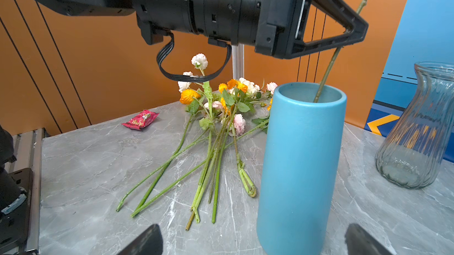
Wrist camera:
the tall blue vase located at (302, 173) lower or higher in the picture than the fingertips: Higher.
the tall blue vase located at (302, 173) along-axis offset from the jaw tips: 8.3 cm.
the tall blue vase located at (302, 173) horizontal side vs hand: Right.
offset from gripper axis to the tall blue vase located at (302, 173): Right by 5.0 cm / down by 3.4 cm.
